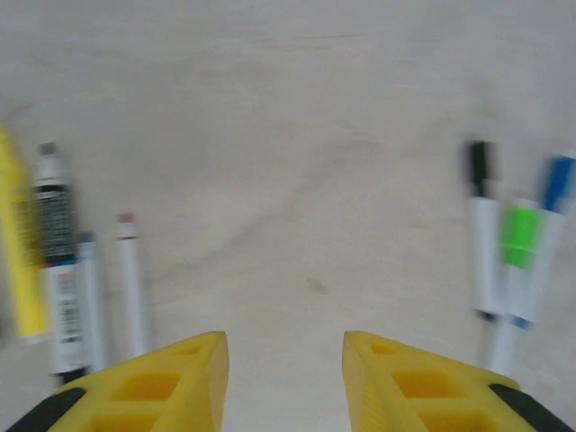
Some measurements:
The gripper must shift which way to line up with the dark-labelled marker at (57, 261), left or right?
Left
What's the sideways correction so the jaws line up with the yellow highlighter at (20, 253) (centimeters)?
Left by 14.0cm
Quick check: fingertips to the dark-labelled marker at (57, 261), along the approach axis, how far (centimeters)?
8.9cm
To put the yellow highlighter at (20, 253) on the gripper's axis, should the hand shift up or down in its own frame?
Down
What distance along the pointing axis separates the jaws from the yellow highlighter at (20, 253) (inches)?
3.6in
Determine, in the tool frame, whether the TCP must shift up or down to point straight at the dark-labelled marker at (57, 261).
Down
